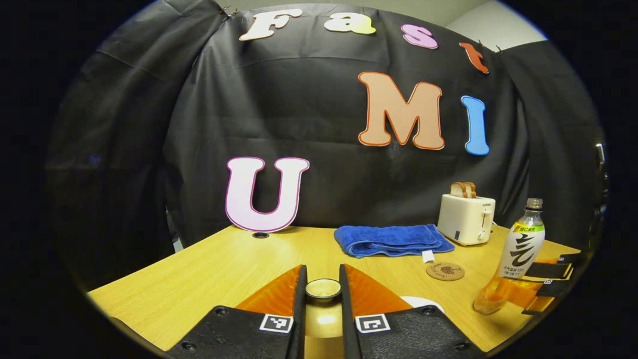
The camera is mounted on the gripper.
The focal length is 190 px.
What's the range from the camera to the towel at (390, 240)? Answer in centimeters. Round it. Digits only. 46
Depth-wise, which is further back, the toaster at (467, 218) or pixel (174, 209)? pixel (174, 209)
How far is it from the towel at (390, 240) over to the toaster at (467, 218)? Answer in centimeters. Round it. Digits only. 24
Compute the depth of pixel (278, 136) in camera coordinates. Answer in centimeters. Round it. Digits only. 64
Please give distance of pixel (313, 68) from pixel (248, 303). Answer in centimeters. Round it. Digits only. 78
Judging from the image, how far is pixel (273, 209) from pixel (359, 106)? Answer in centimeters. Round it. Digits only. 51
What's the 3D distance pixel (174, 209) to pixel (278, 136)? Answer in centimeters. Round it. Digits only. 48
